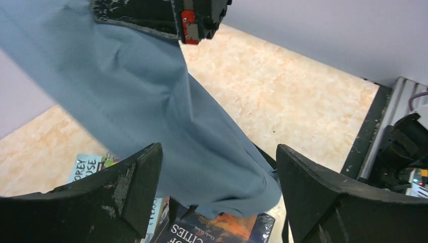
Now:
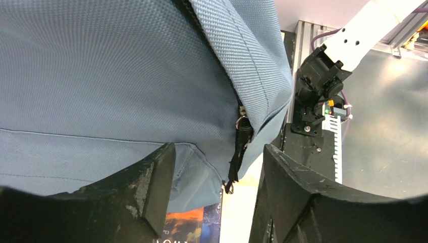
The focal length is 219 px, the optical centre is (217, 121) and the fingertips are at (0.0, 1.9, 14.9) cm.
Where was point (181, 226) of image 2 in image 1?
[227, 237]
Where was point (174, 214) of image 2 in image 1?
[224, 224]
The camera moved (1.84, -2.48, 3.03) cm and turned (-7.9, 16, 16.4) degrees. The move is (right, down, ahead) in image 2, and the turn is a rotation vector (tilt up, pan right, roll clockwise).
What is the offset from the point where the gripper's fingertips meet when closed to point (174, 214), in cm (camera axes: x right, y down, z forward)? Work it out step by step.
Match in image 1: (224, 224)
Lens distortion: small
With the camera's turn undone = (224, 224) rotated by (7.9, -16, -16.4) degrees = (188, 193)
Shift in y = 193 - 214 = -21 px
Pixels from centre = 193 - 121 = 72 px
Depth = (focal length × move down - pixels from centre × move ahead) / shift = (219 × (-2.48) - 72 × 3.03) / (-21) = (-543.12 - 218.16) / (-21) = -761.28 / (-21) = 36.3 cm
Right of the camera = (x - centre x) × depth / focal length = (174 - 217) × 36.3 / 219 = -7.1 cm
Down from the camera = (y - centre y) × depth / focal length = (214 - 121) × 36.3 / 219 = 15.4 cm
Offset = (right, down, depth) - fingertips = (-7.1, 15.4, 36.3) - (0.0, 1.9, 14.9) = (-7.1, 13.5, 21.4) cm
Between the fingers? no
